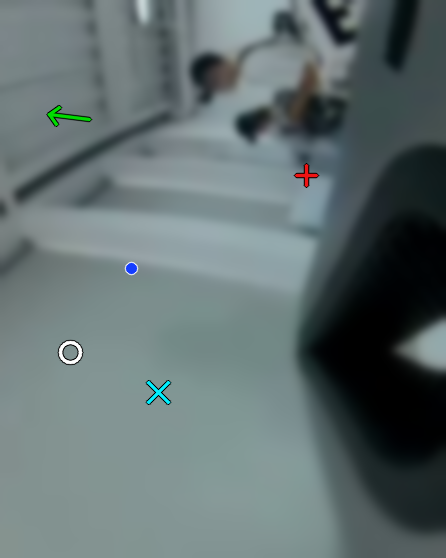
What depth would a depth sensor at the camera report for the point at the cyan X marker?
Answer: 0.98 metres
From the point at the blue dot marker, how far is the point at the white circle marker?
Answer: 0.61 metres
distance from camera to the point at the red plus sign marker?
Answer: 2.40 metres
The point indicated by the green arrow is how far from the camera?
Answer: 2.25 metres
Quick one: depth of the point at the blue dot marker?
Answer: 1.59 metres
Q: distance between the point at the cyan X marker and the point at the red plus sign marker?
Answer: 1.99 metres
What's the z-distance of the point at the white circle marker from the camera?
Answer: 1.09 metres
